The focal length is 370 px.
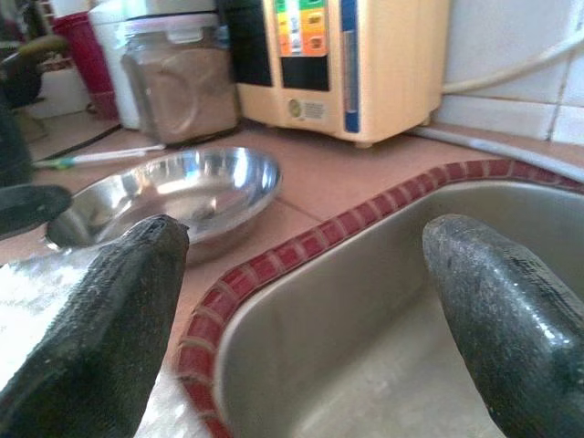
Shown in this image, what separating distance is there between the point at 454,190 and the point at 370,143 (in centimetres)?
9.9

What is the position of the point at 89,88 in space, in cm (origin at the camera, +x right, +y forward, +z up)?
(-34.9, 62.9, 21.5)

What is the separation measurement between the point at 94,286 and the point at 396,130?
345 millimetres

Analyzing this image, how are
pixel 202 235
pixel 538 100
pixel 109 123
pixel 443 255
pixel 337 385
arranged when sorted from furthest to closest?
pixel 109 123
pixel 538 100
pixel 337 385
pixel 202 235
pixel 443 255

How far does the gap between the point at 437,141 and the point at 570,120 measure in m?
0.121

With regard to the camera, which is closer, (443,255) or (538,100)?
(443,255)

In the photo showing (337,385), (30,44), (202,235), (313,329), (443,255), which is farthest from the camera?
(30,44)

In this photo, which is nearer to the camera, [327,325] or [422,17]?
[327,325]

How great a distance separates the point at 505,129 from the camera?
0.398m

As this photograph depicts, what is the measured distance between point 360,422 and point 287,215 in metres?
0.179

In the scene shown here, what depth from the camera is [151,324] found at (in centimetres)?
7.2

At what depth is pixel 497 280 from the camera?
0.068 meters

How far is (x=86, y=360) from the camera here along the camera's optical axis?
0.175ft

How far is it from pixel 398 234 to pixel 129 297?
0.271 m

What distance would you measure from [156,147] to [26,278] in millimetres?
345

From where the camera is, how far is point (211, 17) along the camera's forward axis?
1.426 feet

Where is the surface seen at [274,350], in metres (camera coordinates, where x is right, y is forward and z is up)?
(-0.012, 0.246, -0.092)

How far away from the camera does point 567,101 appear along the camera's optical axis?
0.349 metres

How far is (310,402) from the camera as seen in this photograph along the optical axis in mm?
298

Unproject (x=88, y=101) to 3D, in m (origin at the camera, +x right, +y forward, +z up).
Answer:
(-0.416, 0.746, 0.229)

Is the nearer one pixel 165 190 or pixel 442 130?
pixel 165 190

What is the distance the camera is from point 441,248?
3.52 inches

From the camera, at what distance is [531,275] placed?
0.065m
